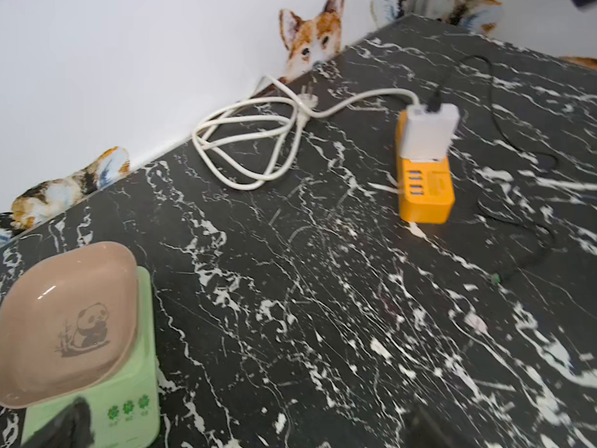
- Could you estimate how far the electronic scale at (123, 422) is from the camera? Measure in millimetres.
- Roughly 265 millimetres
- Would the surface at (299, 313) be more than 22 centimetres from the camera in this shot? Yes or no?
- Yes
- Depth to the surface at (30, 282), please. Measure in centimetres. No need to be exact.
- Roughly 30 centimetres
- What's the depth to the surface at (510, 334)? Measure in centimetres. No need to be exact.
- Roughly 33 centimetres
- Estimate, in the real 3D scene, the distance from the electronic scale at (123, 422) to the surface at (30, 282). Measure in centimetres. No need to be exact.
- Roughly 17 centimetres
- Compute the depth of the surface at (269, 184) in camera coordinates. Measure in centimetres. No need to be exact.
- Roughly 46 centimetres
